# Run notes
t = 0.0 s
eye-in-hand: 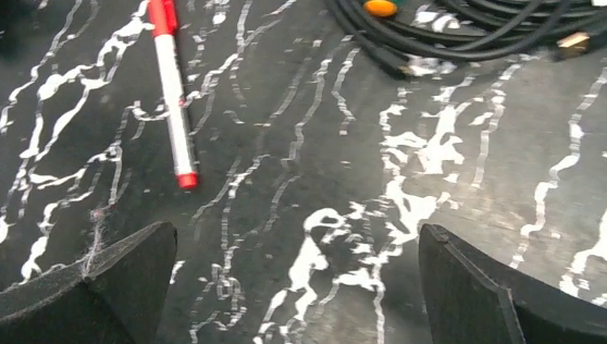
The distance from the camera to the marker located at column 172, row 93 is 29.9 cm.
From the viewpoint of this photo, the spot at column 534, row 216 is 24.7 cm away.
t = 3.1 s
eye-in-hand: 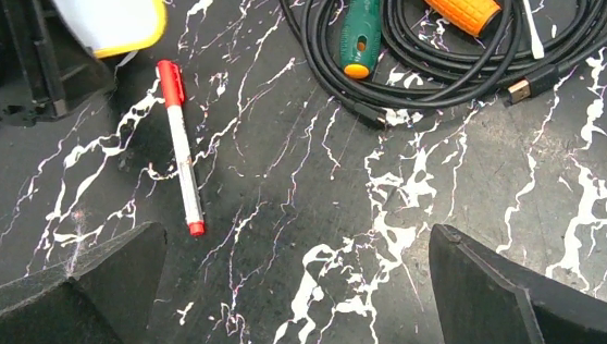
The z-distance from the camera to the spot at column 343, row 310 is 29.2 cm.
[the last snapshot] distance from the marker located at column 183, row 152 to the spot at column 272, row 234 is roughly 8.9 cm
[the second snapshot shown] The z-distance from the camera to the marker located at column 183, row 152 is 34.2 cm.
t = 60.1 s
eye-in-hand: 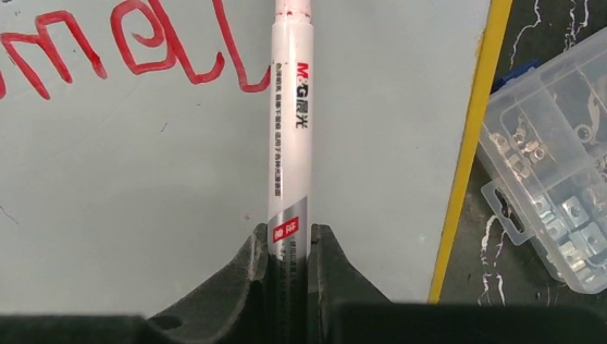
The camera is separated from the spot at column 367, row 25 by 14.0 cm.
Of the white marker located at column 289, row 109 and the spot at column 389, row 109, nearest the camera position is the white marker located at column 289, row 109.
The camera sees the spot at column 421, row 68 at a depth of 15.2 cm.
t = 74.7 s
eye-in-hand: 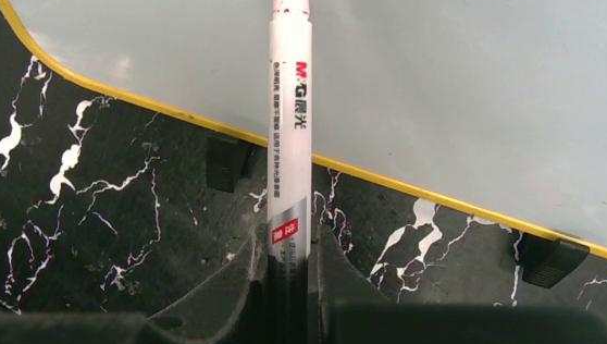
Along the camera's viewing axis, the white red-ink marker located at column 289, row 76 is 10.7 cm out.
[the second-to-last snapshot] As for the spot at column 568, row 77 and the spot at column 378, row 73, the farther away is the spot at column 568, row 77.
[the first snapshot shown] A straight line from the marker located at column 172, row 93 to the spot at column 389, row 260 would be 16.8 cm long.
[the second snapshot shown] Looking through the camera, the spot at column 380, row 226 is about 30.1 cm away.
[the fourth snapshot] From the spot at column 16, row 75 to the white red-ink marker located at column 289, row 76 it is 20.1 cm.
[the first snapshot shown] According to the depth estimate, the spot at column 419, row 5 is 27.9 cm from the camera.
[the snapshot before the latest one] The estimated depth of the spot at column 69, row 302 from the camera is 25.7 cm.
